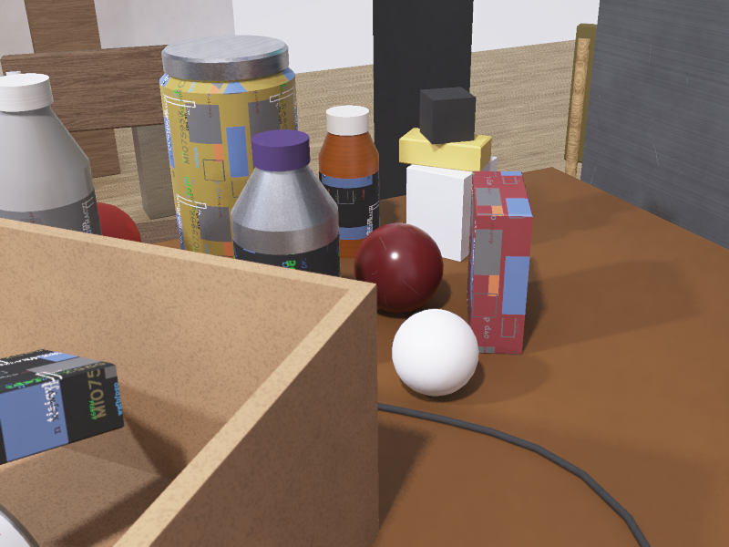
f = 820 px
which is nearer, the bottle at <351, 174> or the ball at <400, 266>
The ball.
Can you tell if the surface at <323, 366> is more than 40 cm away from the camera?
No.
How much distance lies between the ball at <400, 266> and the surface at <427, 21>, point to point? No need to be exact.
About 157 cm.
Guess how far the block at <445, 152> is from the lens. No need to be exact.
About 57 cm.
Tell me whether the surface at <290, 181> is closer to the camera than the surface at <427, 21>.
Yes.
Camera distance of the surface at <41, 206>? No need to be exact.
About 44 cm.
